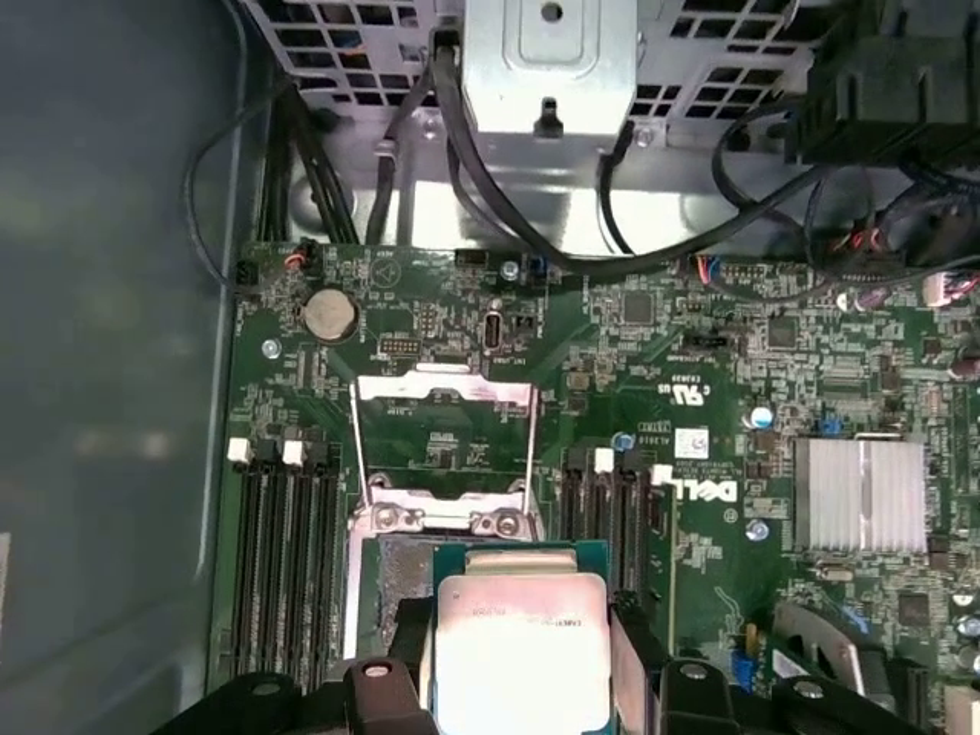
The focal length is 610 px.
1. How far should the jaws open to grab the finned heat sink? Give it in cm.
4.7 centimetres
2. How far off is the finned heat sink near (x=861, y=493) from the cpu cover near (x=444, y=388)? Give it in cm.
16.3 centimetres
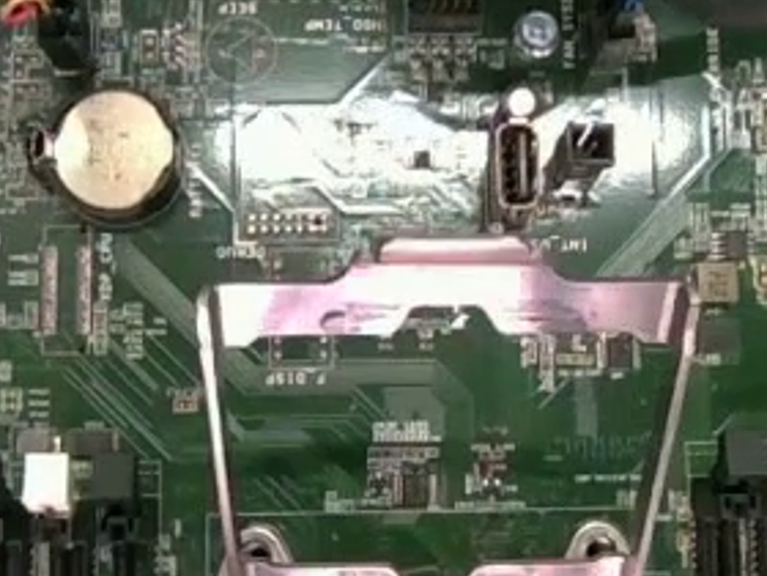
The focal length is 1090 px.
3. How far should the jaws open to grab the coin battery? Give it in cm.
2.2 centimetres
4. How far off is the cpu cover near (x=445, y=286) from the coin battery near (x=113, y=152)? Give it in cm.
5.8 centimetres
